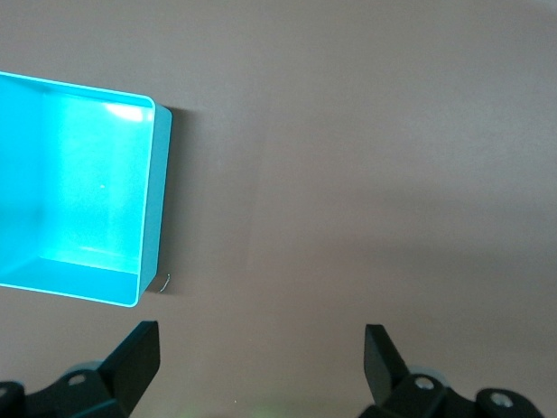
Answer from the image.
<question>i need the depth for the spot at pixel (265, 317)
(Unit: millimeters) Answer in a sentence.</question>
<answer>From the look of it, the spot at pixel (265, 317) is 649 millimeters from the camera.</answer>
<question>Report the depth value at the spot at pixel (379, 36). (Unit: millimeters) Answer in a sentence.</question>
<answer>The estimated depth of the spot at pixel (379, 36) from the camera is 557 millimeters.</answer>
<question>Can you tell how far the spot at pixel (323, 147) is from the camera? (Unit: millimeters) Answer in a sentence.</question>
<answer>The spot at pixel (323, 147) has a depth from the camera of 591 millimeters.</answer>
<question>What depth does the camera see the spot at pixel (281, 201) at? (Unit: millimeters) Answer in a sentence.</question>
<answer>The distance between the lens and the spot at pixel (281, 201) is 610 millimeters.</answer>
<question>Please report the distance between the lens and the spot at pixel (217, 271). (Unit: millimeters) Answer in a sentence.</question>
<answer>From the viewpoint of this photo, the spot at pixel (217, 271) is 637 millimeters away.</answer>
